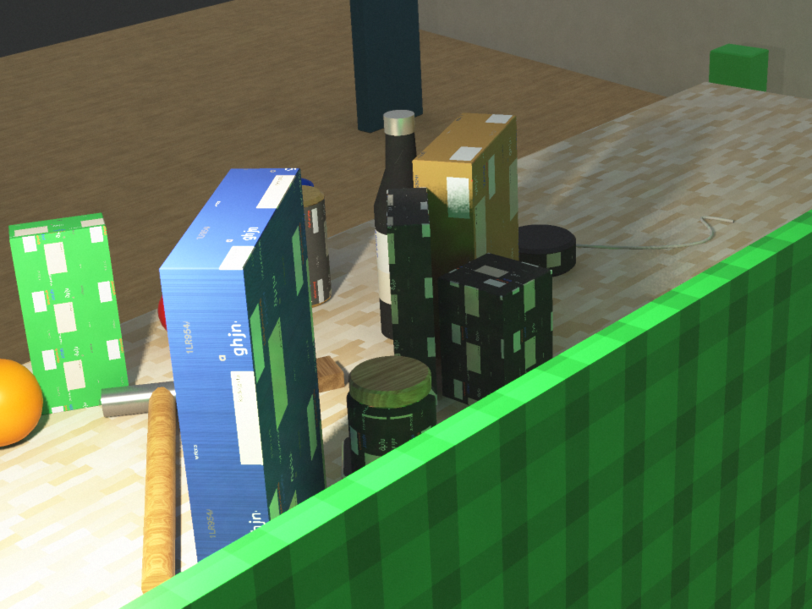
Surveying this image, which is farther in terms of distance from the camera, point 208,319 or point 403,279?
point 403,279

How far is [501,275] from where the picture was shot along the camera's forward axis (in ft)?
4.170

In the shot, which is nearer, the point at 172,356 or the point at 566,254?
the point at 172,356

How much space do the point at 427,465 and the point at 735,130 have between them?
147.7cm

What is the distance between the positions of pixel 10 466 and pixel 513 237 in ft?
1.826

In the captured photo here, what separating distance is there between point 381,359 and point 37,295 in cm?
35.8

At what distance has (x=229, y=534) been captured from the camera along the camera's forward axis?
0.953m

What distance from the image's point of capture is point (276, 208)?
38.02 inches

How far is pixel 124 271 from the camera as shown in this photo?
3.771 meters

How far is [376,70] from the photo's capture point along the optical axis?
475.6 cm

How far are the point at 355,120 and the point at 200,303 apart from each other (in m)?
4.130

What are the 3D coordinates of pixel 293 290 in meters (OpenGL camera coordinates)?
(-0.082, 0.010, -1.019)

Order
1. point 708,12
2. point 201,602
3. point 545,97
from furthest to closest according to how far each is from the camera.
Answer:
point 545,97 > point 708,12 > point 201,602

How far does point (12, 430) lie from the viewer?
4.088 ft

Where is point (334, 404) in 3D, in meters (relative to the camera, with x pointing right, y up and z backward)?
(-0.067, -0.094, -1.319)

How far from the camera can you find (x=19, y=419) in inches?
49.05

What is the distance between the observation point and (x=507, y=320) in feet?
4.075
